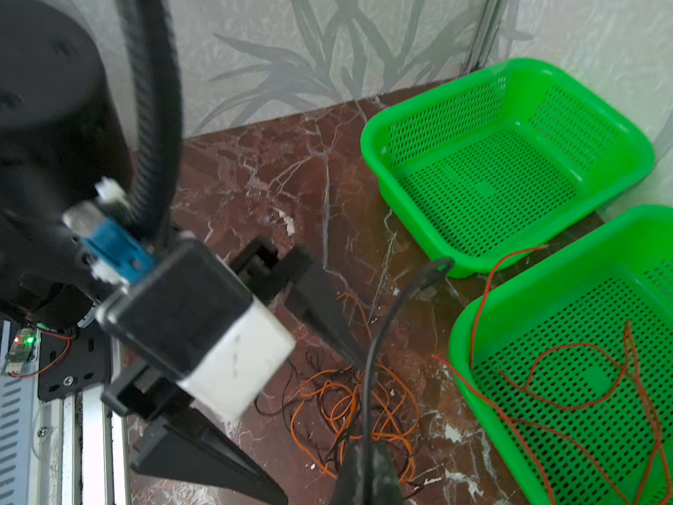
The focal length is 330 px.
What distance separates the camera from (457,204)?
0.514 m

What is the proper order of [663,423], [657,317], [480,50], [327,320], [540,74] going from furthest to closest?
[480,50], [540,74], [657,317], [663,423], [327,320]

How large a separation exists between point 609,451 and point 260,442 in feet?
1.277

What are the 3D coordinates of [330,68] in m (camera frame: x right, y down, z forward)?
(-0.010, -0.327, 0.658)

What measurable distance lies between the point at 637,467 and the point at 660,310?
20.1 centimetres

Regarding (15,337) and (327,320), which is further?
(15,337)

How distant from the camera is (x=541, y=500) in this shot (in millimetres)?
252

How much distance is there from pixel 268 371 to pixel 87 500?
392 mm

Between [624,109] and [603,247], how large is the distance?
0.233 m

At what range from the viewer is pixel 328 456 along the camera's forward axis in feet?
1.176

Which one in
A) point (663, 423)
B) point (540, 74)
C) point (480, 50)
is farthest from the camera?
point (480, 50)

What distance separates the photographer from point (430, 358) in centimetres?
40.6

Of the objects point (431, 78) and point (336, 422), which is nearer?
point (336, 422)

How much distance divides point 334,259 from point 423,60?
48.1 centimetres

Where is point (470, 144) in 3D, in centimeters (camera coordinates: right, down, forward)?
(23.6, -17.6, 57.8)

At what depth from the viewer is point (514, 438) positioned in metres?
0.350

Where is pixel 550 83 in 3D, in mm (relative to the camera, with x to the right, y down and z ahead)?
(351, -259, 533)

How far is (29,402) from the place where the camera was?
394 mm

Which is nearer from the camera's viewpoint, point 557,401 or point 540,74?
point 557,401

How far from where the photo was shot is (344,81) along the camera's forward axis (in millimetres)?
685

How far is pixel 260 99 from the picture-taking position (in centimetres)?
66.3

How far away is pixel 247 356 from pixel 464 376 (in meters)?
0.261

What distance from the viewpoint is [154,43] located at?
74 mm
